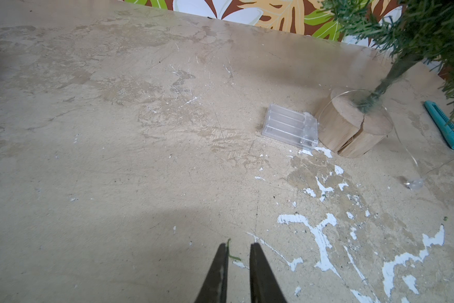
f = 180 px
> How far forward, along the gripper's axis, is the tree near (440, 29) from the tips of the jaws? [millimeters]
122 mm
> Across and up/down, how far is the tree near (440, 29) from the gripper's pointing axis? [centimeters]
Right by 17.8 cm; up by 11.0 cm
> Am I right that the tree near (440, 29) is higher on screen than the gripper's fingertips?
Yes
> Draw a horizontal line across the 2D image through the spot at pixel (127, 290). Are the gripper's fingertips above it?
Yes
